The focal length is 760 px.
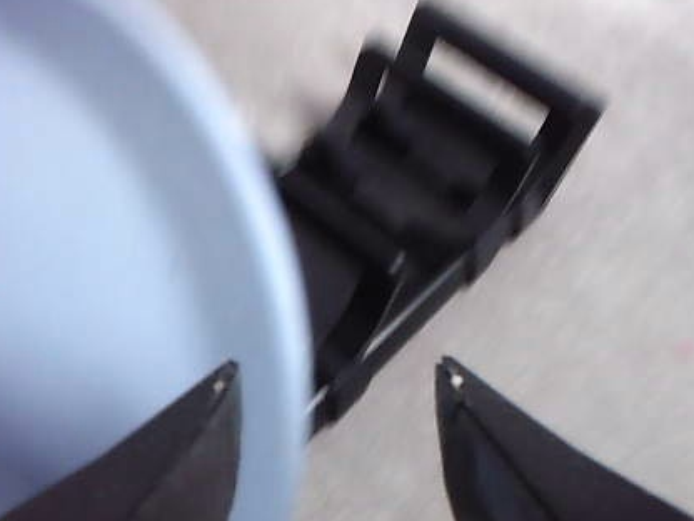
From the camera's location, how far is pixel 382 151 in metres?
0.41

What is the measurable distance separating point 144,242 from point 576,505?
13.6 cm

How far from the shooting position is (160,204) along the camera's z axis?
18.6 cm

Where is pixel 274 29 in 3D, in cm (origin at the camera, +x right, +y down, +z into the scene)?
(-4.9, -15.8, 51.0)

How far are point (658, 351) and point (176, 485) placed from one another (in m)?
0.35

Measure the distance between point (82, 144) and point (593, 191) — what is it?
0.36 m

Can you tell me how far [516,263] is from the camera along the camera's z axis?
0.41m

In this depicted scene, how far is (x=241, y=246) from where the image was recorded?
16.2 centimetres

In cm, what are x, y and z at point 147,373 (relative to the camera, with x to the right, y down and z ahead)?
(-5.2, 2.9, 19.9)

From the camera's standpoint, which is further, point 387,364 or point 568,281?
point 568,281

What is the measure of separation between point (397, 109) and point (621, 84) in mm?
243

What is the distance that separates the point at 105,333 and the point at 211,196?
2.44 inches

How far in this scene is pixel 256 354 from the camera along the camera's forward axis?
0.17m

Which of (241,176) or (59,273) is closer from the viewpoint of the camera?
(241,176)

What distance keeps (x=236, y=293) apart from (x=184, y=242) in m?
0.02

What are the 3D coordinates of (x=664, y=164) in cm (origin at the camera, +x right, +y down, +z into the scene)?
(21.4, -6.5, 51.2)

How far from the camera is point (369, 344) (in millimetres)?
324

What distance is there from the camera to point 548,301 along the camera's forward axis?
402 mm

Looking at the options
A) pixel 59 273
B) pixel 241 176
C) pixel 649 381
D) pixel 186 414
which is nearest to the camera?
pixel 186 414

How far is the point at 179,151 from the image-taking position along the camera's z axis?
0.17 m

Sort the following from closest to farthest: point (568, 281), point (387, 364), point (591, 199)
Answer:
point (387, 364) → point (568, 281) → point (591, 199)

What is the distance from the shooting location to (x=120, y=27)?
0.17 meters
